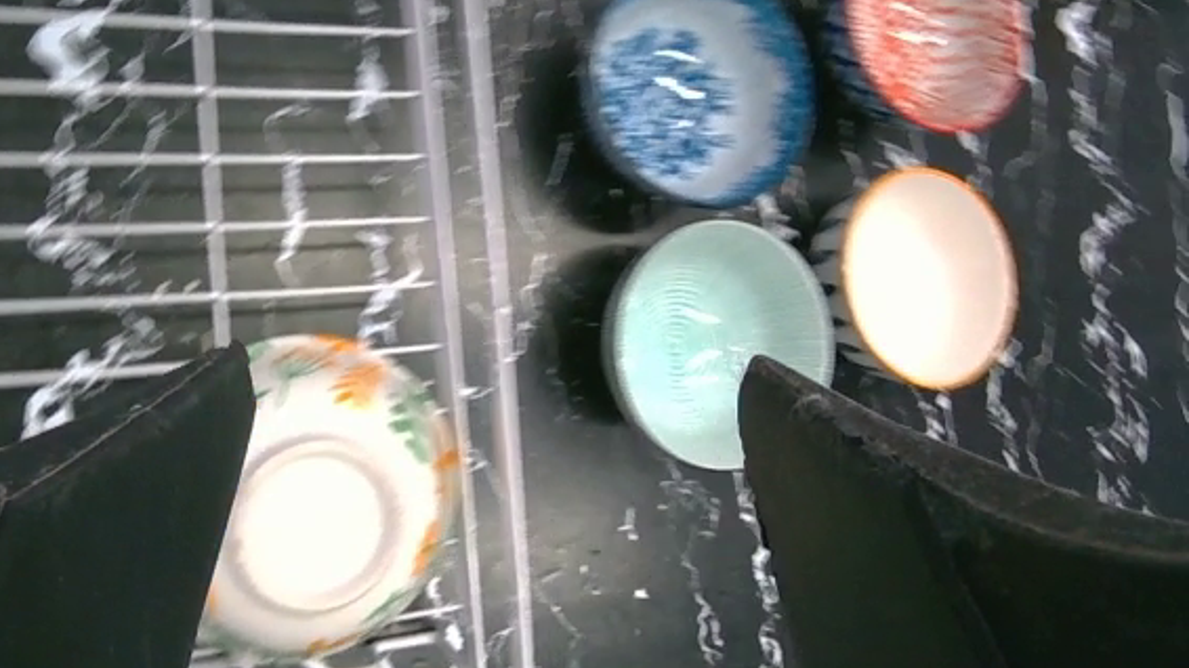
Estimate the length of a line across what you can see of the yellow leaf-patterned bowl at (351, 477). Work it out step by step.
Real span ≈ 10.5 cm
Opposite edges: (314, 657), (365, 348)
Span in the image = √((365 − 314)² + (657 − 348)²) = 313 px
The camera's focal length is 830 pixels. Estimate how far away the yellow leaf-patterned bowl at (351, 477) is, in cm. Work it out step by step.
Depth = focal length × real span ÷ span in the image = 830 × 10.5 ÷ 313 = 27.8 cm
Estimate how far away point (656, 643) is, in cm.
40.4
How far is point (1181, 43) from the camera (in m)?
0.579
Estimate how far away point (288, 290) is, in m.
0.362
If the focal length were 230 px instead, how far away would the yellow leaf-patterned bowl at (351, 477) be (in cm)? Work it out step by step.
Depth = focal length × real span ÷ span in the image = 230 × 10.5 ÷ 313 = 7.7 cm
